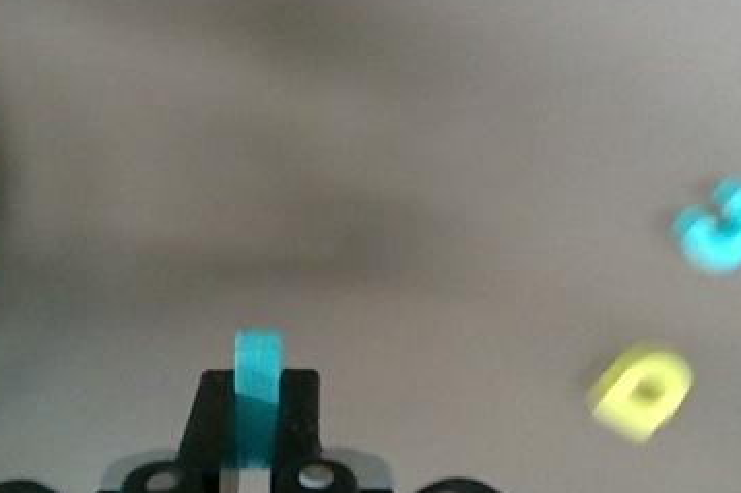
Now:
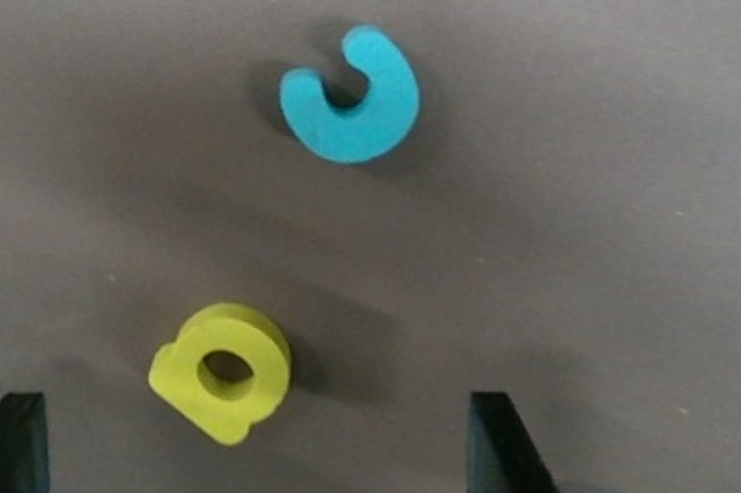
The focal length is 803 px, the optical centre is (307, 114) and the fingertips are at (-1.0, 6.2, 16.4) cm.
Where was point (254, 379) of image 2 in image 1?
[663, 392]
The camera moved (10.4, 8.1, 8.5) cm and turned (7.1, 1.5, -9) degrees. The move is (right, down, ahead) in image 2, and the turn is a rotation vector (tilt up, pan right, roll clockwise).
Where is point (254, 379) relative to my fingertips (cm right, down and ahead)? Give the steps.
In image 1: (663, 392)
Lens distortion: small
Corrected for the turn = (663, 392) rotated by (-7.1, -1.5, 9) degrees = (600, 559)
Disparity in x = 600 - 254 = 346 px
Pixels from centre = 600 - 307 = 293 px
Depth = (focal length * move right - pixels from centre * move ahead) / disparity = (803 * 10.4 - 293 * 8.5) / 346 = (8351.2 - 2490.5) / 346 = 5860.7 / 346 = 16.9 cm
Right of the camera = (x - centre x) * depth / focal length = (254 - 307) * 16.9 / 803 = -1.1 cm
Down from the camera = (y - centre y) * depth / focal length = (379 - 114) * 16.9 / 803 = 5.6 cm
Offset = (right, down, depth) - fingertips = (-1.1, 5.6, 16.9) - (-1.0, 6.2, 16.4) = (-0.1, -0.6, 0.5) cm
Between the fingers? maybe
